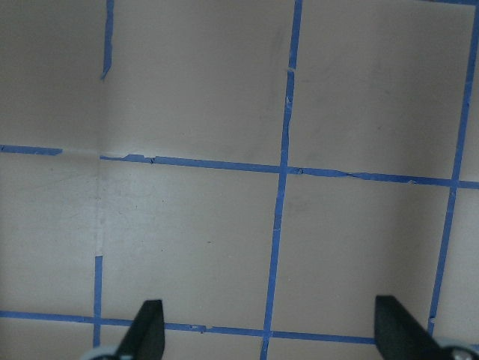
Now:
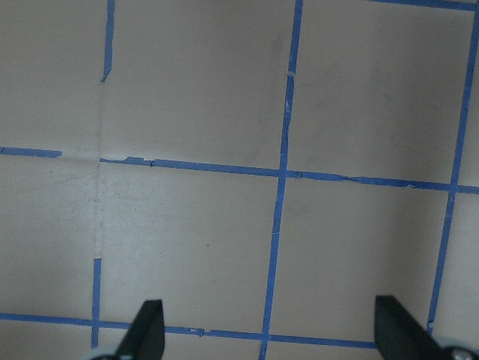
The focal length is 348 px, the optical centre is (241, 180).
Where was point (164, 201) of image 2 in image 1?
[165, 198]
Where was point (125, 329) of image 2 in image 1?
[126, 327]
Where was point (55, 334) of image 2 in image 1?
[57, 331]
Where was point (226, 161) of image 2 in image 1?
[226, 158]
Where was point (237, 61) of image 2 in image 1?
[237, 57]
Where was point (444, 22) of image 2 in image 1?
[445, 17]
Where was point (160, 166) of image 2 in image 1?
[161, 163]
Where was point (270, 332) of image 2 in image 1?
[272, 329]
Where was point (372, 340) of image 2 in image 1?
[372, 337]
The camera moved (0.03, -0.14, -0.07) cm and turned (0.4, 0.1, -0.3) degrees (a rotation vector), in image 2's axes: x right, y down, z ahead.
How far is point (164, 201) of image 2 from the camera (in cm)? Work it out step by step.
In image 1: (165, 198)
Lens distortion: small
With the camera's turn undone = (165, 198) rotated by (-0.4, -0.1, 0.3) degrees = (164, 200)
Parallax in y = 200 - 201 = -1 px, too small to triangulate
Estimated depth ≈ 48.2 cm
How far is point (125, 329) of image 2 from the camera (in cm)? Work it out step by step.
In image 1: (126, 327)
Lens distortion: small
With the camera's turn undone = (126, 327) rotated by (-0.4, -0.1, 0.3) degrees = (124, 329)
Parallax in x = 124 - 125 = -1 px, too small to triangulate
Estimated depth ≈ 50.2 cm
